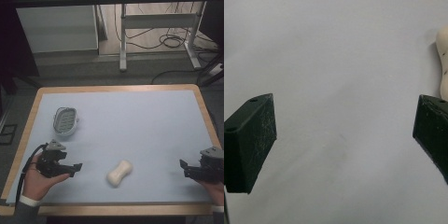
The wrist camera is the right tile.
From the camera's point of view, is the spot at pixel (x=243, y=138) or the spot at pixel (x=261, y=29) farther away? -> spot at pixel (x=261, y=29)
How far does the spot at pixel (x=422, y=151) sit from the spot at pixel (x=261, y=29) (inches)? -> 7.5
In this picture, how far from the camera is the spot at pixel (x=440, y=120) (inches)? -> 3.4
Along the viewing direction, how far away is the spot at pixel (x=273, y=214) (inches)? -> 5.6
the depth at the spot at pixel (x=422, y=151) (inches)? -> 7.0
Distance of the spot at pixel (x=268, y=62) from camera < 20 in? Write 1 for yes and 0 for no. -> 1
